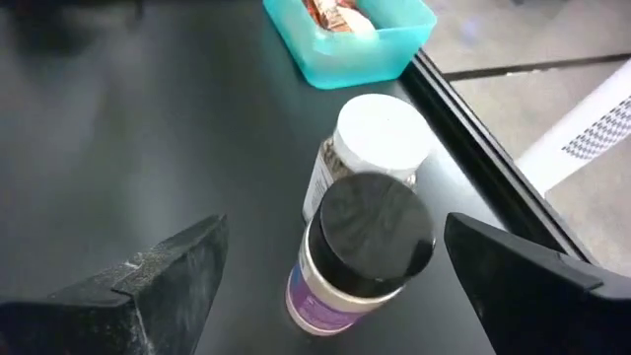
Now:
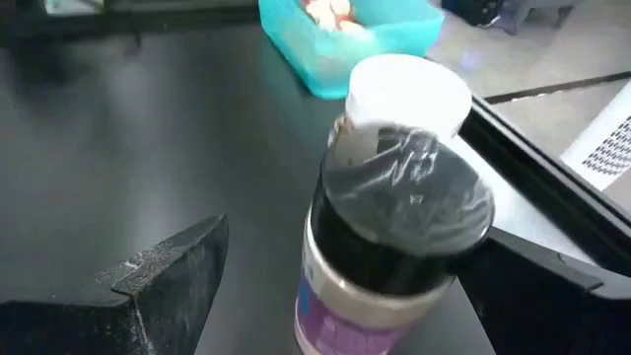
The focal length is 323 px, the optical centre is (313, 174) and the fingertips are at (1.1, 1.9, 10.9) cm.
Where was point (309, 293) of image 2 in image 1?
[299, 276]
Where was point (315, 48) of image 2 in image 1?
[314, 45]
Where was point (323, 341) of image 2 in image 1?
[305, 309]
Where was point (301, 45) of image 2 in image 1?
[301, 35]
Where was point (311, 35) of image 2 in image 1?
[311, 32]
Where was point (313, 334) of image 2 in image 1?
[297, 304]
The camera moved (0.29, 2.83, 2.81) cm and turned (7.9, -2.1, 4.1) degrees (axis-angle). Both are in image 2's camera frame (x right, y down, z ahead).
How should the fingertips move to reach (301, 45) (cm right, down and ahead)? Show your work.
In image 1: (301, 35)
Lens distortion: small
Without the rotation = (301, 35) rotated by (-7.9, 2.1, -4.1) degrees = (305, 86)
Shift in y = 86 - 45 = 41 px
Pixels from centre = 86 - 174 = -88 px
Depth = (focal length · move down - pixels from centre · move ahead) / shift = (323 · 2.83 - (-88) · 2.81) / 41 = (914.09 - (-247.28)) / 41 = 1161.37 / 41 = 28.3 cm
Right of the camera = (x - centre x) · depth / focal length = (301 - 313) · 28.3 / 323 = -1.1 cm
Down from the camera = (y - centre y) · depth / focal length = (45 - 174) · 28.3 / 323 = -11.3 cm
Offset = (right, down, depth) - fingertips = (-1.1, -11.3, 28.3) - (1.1, 1.9, 10.9) = (-2.2, -13.2, 17.4) cm
If I closed now, would that point be between the fingertips? no
